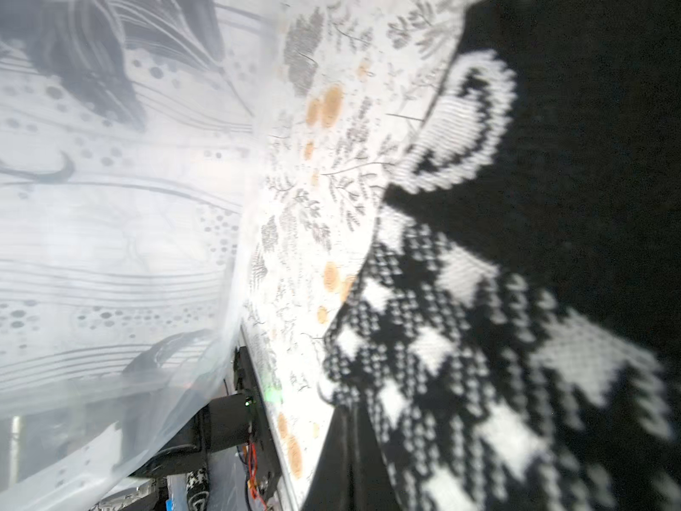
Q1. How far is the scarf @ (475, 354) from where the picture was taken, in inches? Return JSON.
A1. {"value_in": 4.2}

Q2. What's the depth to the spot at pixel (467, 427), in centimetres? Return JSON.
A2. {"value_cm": 10.9}

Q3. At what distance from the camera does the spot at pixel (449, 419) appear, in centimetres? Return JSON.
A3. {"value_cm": 11.6}

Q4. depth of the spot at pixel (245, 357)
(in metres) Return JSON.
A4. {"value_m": 0.470}

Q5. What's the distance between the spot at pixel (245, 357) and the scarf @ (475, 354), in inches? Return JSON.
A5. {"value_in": 17.1}

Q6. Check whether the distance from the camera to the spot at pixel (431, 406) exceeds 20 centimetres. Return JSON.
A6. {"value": false}

